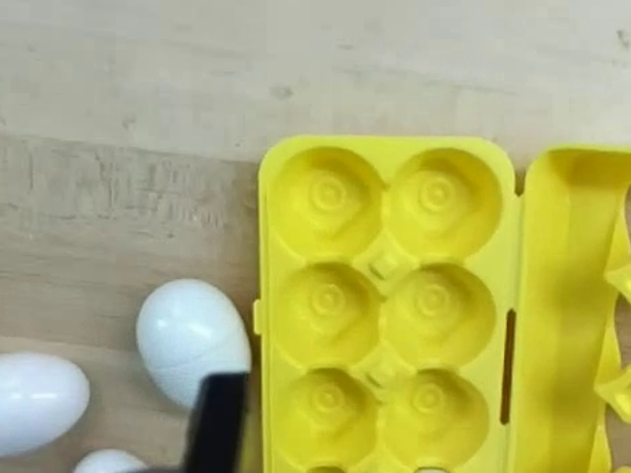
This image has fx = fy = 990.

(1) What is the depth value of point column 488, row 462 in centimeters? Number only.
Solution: 42.3
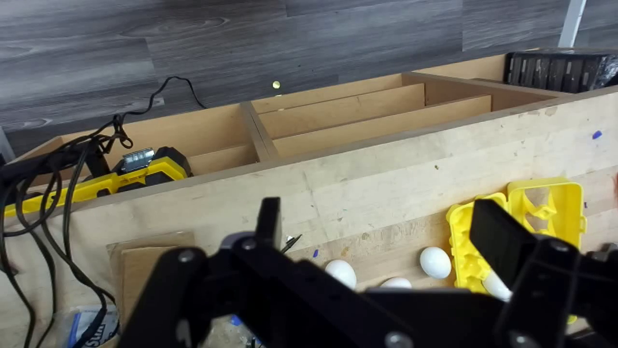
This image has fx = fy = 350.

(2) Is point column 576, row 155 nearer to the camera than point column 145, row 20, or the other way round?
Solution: point column 576, row 155
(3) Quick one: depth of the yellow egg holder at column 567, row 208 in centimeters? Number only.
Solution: 56.6
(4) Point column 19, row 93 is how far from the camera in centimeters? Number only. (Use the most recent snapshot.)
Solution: 115.5
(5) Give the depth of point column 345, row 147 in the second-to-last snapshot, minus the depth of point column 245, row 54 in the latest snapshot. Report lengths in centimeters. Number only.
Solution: -89.6
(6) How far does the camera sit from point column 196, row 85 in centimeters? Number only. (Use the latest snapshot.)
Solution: 128.5
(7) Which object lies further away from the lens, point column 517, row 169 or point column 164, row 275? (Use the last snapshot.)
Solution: point column 517, row 169
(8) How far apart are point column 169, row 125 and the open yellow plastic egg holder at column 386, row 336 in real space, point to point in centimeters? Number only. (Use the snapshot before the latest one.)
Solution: 12.8
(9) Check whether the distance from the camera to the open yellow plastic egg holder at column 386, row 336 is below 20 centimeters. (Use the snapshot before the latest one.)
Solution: No.
